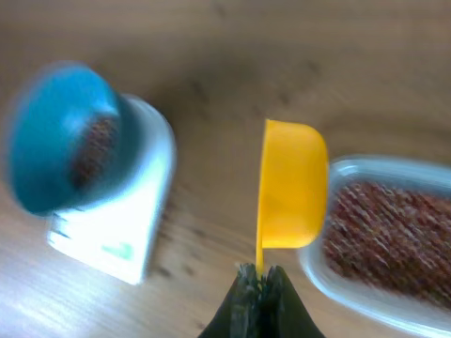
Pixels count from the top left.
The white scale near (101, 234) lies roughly 0.365 metres from the fingertips.
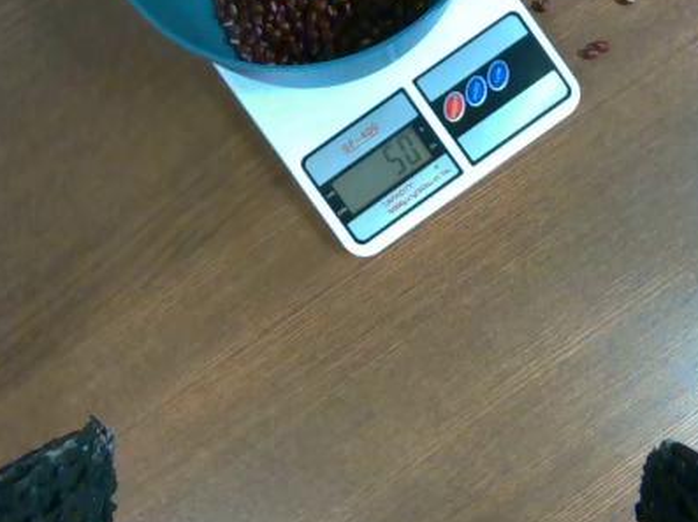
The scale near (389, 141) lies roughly 0.230 metres from the fingertips.
